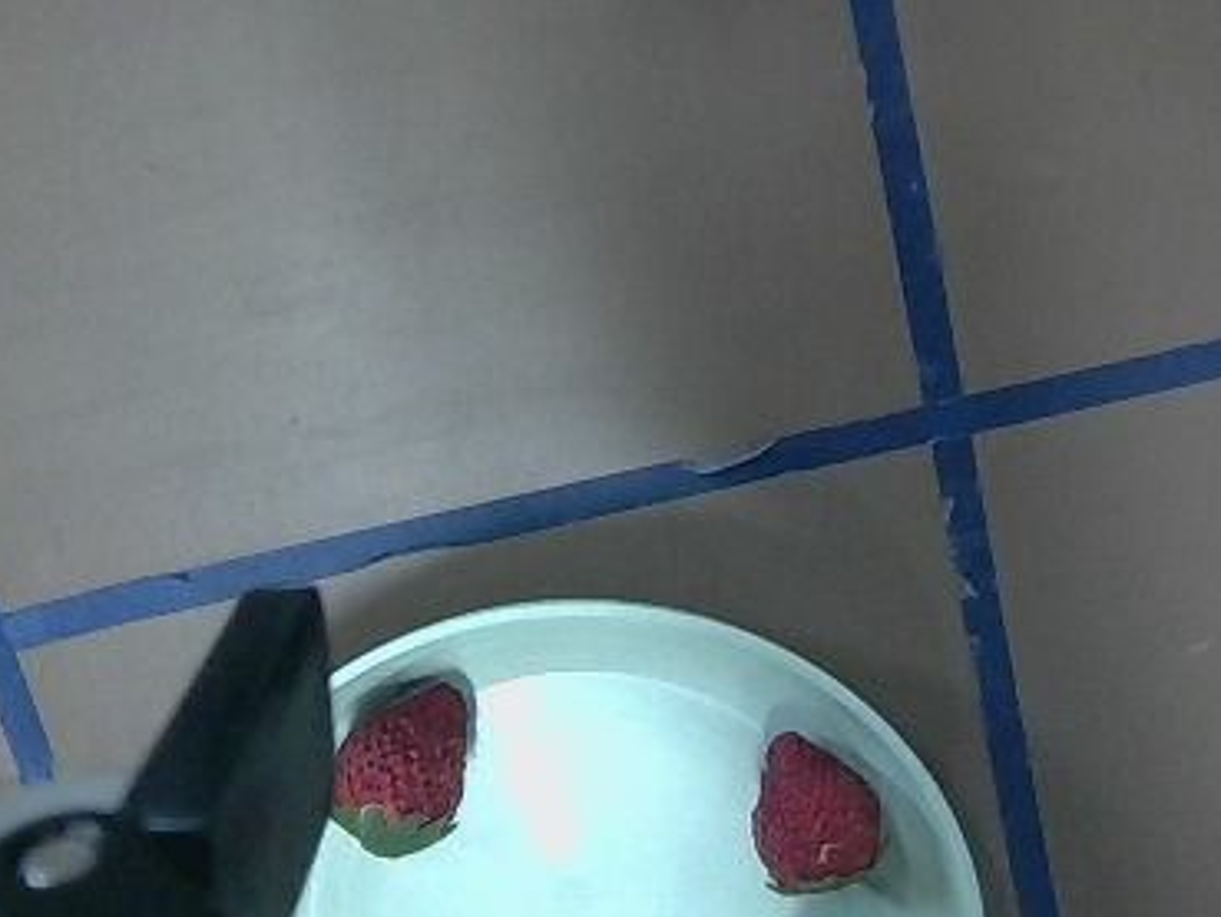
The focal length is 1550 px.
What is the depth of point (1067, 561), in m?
0.375
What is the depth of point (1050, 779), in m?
0.389
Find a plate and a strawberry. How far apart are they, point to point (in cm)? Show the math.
Plate: pixel (597, 908), depth ≈ 38.9 cm
Strawberry: pixel (818, 816), depth ≈ 35.7 cm
Difference across the image ≈ 6.3 cm
Depth difference = 38.9 - 35.7 = 3.2 cm
Total distance = √(difference across the image² + depth difference²) = √(6.3² + 3.2²) = 7.1 cm
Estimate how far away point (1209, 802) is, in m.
0.391
